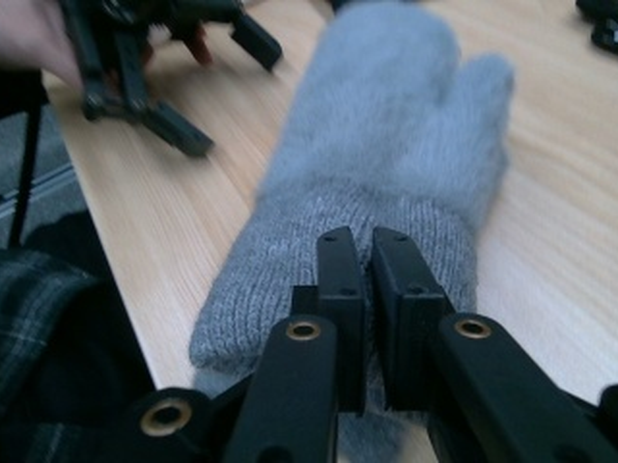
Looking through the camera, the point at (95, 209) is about 10.5 in away.
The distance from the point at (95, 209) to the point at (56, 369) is 4.4 in.
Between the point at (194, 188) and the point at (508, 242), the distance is 7.2 in.
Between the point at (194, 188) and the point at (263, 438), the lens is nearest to the point at (263, 438).
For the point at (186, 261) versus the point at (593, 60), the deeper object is the point at (593, 60).
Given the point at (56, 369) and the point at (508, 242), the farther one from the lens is the point at (56, 369).
